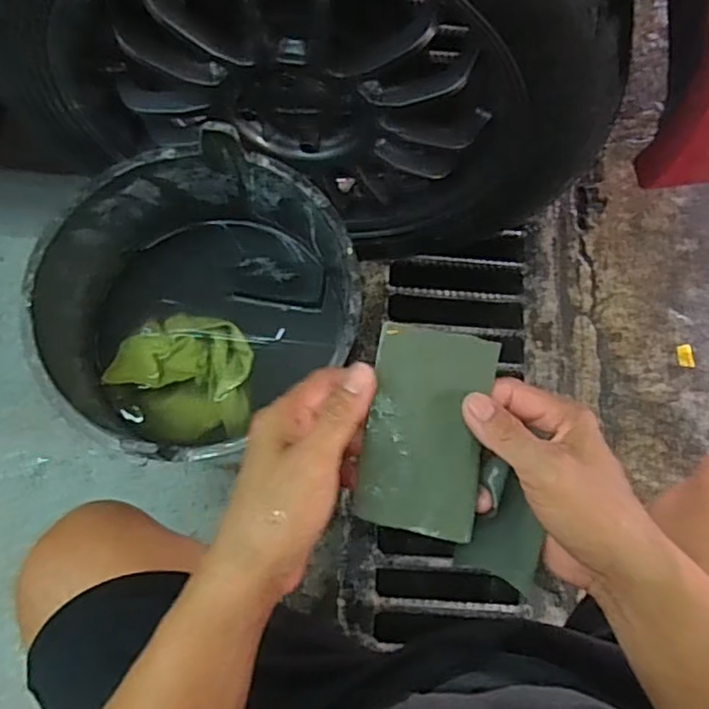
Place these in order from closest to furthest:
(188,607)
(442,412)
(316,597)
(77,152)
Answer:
(188,607), (442,412), (77,152), (316,597)

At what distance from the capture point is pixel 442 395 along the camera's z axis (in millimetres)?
370

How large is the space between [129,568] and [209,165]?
1.245ft

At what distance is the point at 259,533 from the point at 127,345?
45.4cm

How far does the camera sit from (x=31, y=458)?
833 mm

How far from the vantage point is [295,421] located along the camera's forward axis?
1.203 feet

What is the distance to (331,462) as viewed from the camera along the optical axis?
344 millimetres

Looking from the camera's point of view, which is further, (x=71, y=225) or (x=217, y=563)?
(x=71, y=225)

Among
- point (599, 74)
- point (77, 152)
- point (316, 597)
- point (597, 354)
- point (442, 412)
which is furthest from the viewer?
point (597, 354)

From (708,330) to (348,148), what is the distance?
0.57 meters

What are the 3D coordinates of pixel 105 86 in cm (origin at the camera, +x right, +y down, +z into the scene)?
(-24.3, -26.2, 62.2)

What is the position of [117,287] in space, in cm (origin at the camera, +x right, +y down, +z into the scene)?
(-26.1, -7.4, 70.6)

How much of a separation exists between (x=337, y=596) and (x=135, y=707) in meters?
0.49

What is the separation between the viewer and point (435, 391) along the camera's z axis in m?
0.37

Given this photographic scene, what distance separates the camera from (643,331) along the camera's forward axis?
2.847ft

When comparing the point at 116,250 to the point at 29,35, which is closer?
the point at 29,35

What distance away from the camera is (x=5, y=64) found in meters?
0.59

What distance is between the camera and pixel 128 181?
631 millimetres

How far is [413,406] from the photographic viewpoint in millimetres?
372

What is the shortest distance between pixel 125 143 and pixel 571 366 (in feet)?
2.05

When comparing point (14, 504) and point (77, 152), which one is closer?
point (77, 152)

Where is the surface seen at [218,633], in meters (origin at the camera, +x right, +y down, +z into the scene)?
(-0.067, 0.138, 0.320)

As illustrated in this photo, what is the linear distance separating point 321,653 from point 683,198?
802 mm
